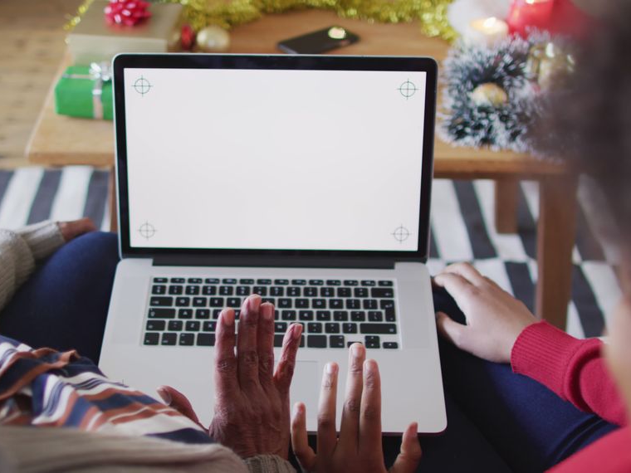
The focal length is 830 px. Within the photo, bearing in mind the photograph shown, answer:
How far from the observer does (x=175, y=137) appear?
103cm

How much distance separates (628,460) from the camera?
66 cm

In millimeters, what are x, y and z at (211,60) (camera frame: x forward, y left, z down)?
(1018, 128, -215)

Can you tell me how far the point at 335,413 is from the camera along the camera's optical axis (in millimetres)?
874

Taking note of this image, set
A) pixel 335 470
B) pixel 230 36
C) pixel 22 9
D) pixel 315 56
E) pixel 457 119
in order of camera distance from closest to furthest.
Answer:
pixel 335 470
pixel 315 56
pixel 457 119
pixel 230 36
pixel 22 9

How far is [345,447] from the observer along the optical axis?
2.83 ft

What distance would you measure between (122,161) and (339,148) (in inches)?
10.7

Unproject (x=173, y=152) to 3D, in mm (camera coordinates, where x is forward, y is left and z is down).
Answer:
(1038, 177, -105)

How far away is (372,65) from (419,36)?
1.83ft

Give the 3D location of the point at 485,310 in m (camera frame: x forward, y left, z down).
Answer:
(1.02, -0.21, 0.09)

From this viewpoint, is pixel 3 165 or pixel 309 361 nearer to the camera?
pixel 309 361

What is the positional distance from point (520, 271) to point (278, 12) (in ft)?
2.81

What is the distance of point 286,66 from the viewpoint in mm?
1027

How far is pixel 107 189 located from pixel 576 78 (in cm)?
194

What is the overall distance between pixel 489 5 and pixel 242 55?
604mm

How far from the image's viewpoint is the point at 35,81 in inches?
110

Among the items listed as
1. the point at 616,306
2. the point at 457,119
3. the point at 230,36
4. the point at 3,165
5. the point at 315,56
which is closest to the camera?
the point at 616,306

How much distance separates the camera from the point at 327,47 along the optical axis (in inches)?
58.2

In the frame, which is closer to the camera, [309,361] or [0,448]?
[0,448]

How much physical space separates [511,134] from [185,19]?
617 mm

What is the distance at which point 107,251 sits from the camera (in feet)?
3.69

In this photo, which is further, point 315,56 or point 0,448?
point 315,56

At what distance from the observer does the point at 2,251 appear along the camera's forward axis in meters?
1.04
